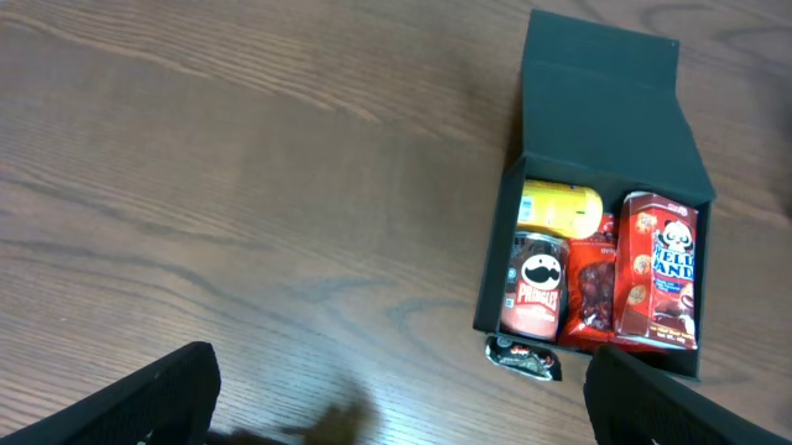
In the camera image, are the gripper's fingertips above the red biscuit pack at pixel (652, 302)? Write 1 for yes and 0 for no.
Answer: 0
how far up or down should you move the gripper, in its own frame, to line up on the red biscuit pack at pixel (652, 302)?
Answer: Down by 15.8 cm
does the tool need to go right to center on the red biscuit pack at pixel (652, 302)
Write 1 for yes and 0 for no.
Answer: 1
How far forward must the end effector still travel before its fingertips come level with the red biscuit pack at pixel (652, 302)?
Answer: About 23.1 cm
